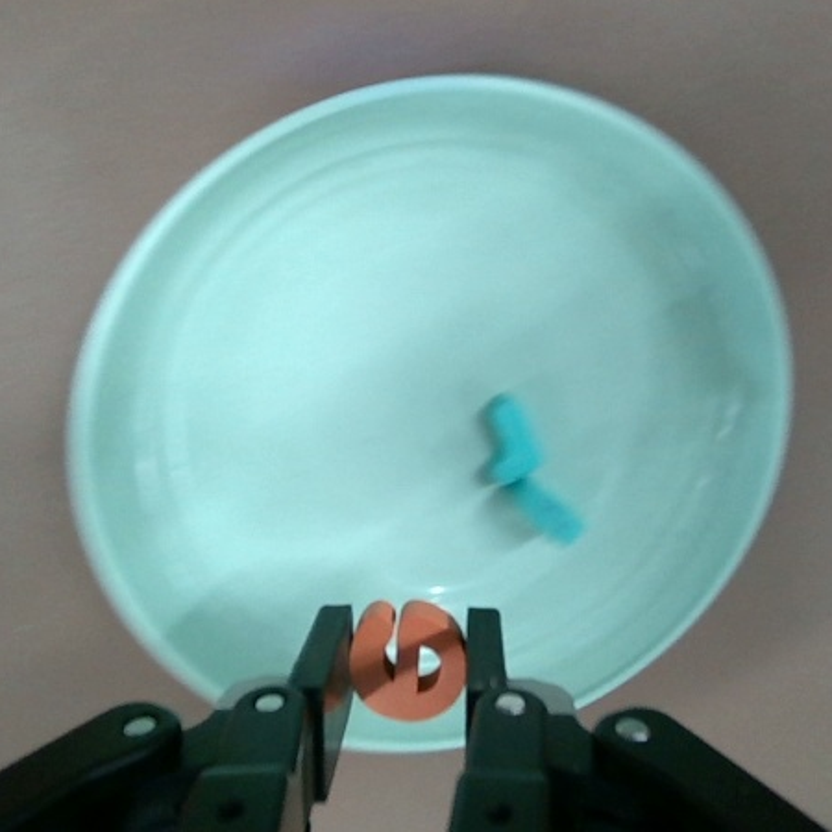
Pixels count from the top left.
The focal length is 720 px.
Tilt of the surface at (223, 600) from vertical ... 50°
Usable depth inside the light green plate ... 0.9 inches
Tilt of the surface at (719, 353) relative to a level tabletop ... 35°
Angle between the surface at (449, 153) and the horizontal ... 30°
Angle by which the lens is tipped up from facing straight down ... 23°
